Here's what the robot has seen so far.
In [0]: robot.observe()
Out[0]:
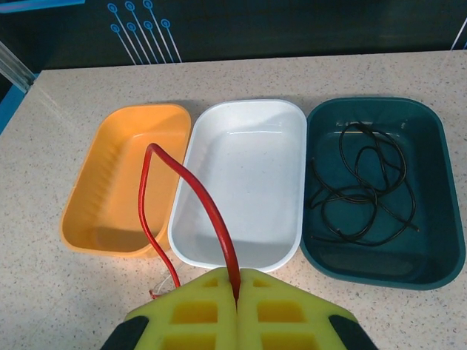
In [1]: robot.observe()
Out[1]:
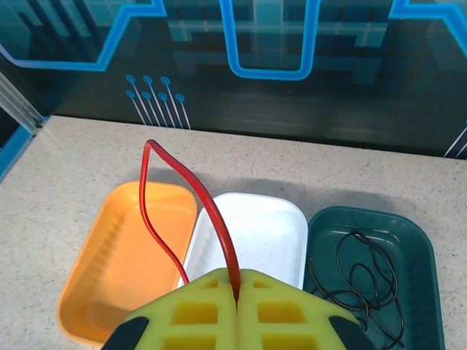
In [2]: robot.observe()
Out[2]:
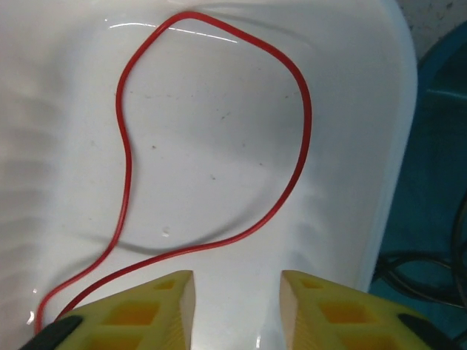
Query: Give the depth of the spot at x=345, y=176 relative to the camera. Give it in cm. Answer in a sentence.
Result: The spot at x=345, y=176 sits 11.5 cm from the camera.
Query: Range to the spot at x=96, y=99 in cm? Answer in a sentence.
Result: The distance from the camera to the spot at x=96, y=99 is 15.3 cm.
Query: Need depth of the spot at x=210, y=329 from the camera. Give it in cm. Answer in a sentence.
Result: In this image, the depth of the spot at x=210, y=329 is roughly 16.2 cm.
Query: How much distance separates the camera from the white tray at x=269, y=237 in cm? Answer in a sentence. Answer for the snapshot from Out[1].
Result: From the look of it, the white tray at x=269, y=237 is 47.2 cm from the camera.
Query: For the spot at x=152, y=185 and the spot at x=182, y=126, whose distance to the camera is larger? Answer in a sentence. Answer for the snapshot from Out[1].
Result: Checking the spot at x=152, y=185 against the spot at x=182, y=126, the farther from the camera turns out to be the spot at x=182, y=126.
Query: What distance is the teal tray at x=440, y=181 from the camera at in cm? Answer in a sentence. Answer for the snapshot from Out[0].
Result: The z-distance from the camera to the teal tray at x=440, y=181 is 33.2 cm.
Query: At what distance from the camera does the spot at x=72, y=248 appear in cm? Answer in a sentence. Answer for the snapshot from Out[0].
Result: The camera sees the spot at x=72, y=248 at a depth of 37.2 cm.
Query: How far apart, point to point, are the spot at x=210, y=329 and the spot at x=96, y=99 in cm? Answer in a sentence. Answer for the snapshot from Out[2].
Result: The distance from the spot at x=210, y=329 to the spot at x=96, y=99 is 14.1 cm.
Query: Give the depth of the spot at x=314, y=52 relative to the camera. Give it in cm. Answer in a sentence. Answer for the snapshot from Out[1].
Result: The z-distance from the camera to the spot at x=314, y=52 is 42.4 cm.
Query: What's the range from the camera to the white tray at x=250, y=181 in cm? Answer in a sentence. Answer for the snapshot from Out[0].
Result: Along the camera's viewing axis, the white tray at x=250, y=181 is 43.6 cm out.
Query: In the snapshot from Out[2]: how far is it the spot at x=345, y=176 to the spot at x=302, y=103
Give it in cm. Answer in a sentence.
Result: A straight line from the spot at x=345, y=176 to the spot at x=302, y=103 would be 5.2 cm long.
